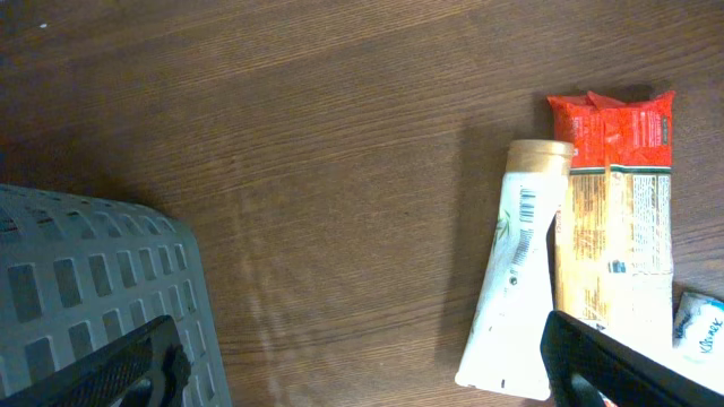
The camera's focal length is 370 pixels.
- the white tube at (501, 365) or the grey slotted basket at (102, 270) closer to fingers
- The grey slotted basket
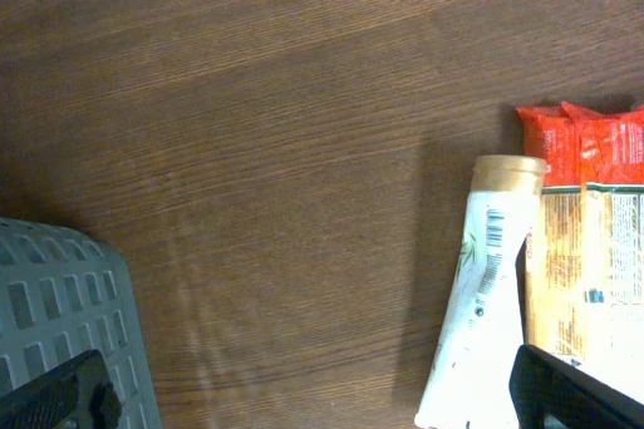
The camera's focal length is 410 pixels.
- the grey slotted basket at (23, 301) or the white tube at (466, 405) closer to fingers
- The grey slotted basket
